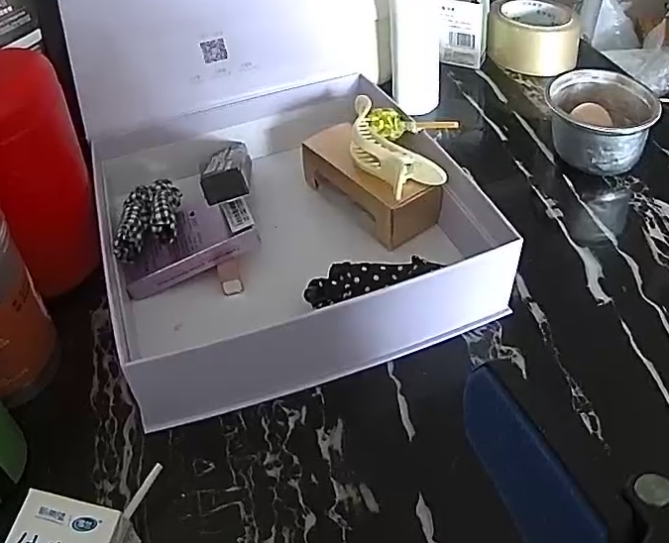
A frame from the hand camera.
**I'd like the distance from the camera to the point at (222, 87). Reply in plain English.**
Depth: 438 millimetres.

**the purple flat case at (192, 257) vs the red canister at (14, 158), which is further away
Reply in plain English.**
Looks like the purple flat case.

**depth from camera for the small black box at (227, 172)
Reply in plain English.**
Around 355 millimetres.

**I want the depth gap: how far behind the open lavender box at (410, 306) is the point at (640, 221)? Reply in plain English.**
by 95 millimetres

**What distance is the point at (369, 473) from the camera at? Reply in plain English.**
293 millimetres.

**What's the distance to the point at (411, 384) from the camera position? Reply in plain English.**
329 millimetres.

